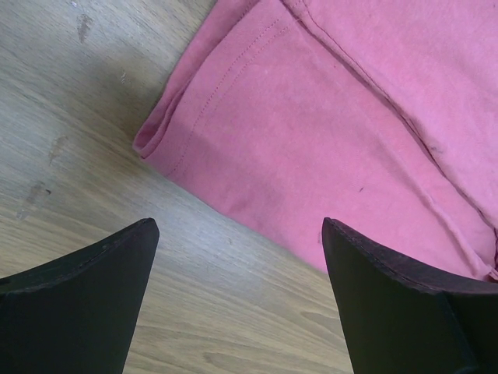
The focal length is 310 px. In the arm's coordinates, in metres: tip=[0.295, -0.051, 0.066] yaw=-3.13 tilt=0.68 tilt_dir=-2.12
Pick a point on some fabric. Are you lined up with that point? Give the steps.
Fabric: at (303, 112)
Where the gripper would land if it went straight down: (208, 191)
Offset right in the picture ≈ 0.068 m
Offset up in the picture ≈ 0.047 m
Picture right, in the arm's axes = (cos(yaw), sin(yaw)) = (cos(-3.13), sin(-3.13)) = (-1.000, -0.012)
Picture up, in the arm's axes = (-sin(yaw), cos(yaw)) = (0.012, -1.000)
Move = offset right · picture right + offset up · picture up = 0.068 · (-1.000, -0.012) + 0.047 · (0.012, -1.000) = (-0.067, -0.048) m
New position = tip + move = (0.295, -0.051) + (-0.067, -0.048) = (0.228, -0.099) m
Length of the move = √((-0.067)² + (-0.048)²) = 0.082 m
Lined up (within 0.02 m)? 0.082 ≥ 0.02, so no
